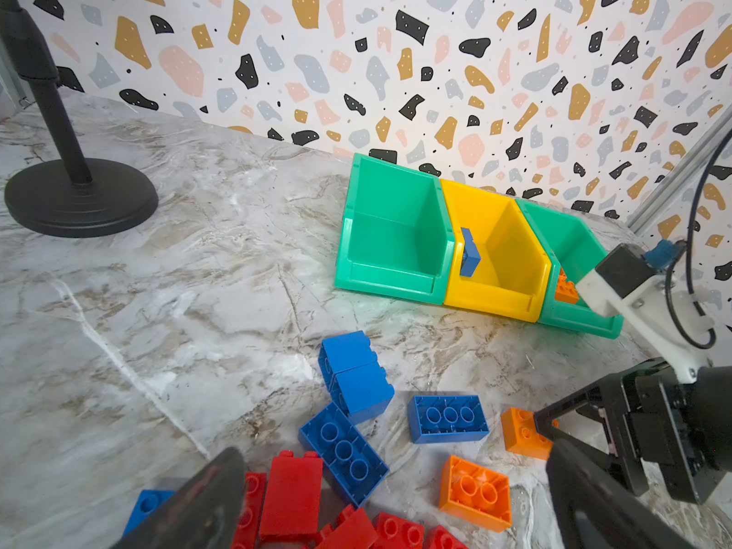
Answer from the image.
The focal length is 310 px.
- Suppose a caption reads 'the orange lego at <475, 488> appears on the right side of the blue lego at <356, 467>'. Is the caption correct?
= yes
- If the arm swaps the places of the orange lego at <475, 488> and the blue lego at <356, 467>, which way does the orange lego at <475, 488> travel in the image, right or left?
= left
